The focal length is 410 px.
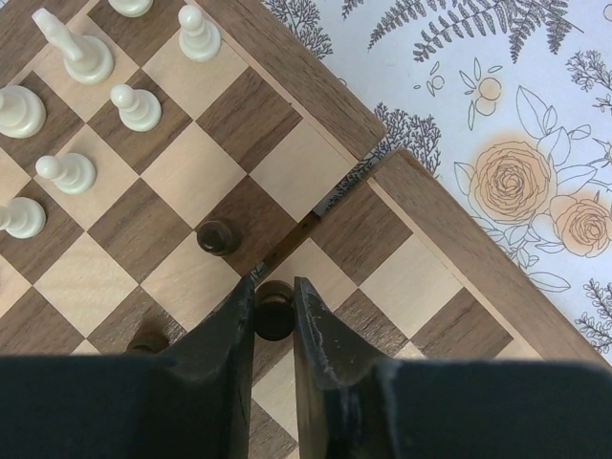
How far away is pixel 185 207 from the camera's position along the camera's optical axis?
6.30 inches

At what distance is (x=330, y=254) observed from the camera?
0.540ft

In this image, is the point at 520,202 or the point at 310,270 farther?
the point at 520,202

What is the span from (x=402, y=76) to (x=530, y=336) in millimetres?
124

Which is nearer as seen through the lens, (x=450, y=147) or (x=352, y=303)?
(x=352, y=303)

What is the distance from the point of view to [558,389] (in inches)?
1.29

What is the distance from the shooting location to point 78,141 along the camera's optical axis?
15.7 centimetres

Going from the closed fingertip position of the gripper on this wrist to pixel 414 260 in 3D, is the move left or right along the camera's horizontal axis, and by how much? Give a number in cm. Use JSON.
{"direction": "right", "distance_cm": 5.4}

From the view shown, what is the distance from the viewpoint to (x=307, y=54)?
16.3 cm

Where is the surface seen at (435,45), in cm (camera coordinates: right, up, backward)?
(5.9, 8.4, -19.4)

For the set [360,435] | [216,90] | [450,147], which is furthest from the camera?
[450,147]

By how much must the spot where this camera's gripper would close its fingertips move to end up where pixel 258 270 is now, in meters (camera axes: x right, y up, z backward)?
(-0.008, 0.004, -0.015)

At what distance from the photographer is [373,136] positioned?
0.164 metres

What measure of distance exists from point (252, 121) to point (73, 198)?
0.077 m

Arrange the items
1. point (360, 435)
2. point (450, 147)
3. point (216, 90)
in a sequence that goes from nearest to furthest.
1. point (360, 435)
2. point (216, 90)
3. point (450, 147)

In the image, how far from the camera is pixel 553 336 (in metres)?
0.173

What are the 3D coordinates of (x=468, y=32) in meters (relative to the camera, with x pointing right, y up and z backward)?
(0.074, 0.090, -0.195)

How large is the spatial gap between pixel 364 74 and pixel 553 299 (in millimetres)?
137

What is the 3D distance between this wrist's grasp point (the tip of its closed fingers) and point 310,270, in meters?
0.020

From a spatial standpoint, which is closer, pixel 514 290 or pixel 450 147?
pixel 514 290

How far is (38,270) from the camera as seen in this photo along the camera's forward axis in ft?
0.512

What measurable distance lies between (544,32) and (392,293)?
142 millimetres

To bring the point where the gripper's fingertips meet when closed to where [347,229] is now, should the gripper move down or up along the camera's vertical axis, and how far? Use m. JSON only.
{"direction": "up", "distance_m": 0.020}

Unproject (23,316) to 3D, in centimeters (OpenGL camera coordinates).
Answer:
(-11.3, -3.5, -15.6)

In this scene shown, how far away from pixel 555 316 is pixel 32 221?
210 millimetres

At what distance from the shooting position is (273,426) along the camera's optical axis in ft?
0.539

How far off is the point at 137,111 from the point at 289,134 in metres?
0.057
